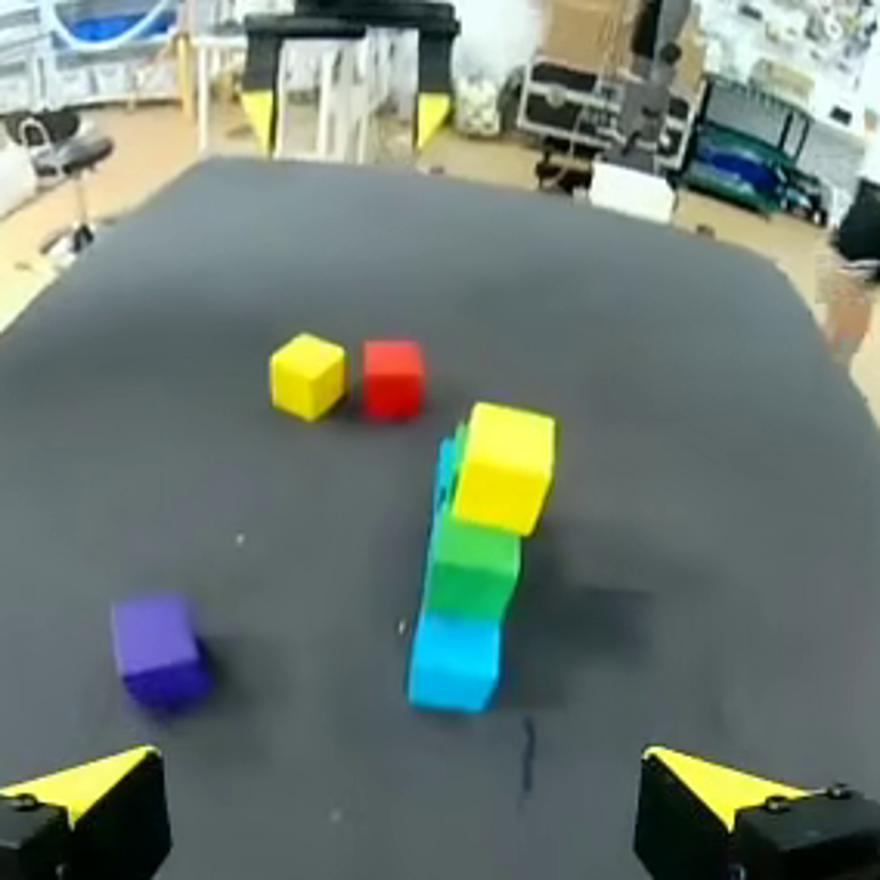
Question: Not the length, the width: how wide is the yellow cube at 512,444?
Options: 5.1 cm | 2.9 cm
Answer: 2.9 cm

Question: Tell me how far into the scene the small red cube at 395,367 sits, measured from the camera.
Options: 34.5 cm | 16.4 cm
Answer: 34.5 cm

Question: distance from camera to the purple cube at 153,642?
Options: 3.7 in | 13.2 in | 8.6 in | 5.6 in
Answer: 8.6 in

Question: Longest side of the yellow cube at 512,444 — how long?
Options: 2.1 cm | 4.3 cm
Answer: 4.3 cm

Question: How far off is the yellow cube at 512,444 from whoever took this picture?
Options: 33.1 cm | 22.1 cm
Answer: 22.1 cm

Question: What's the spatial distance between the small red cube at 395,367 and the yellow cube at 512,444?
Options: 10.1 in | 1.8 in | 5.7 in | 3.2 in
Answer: 5.7 in

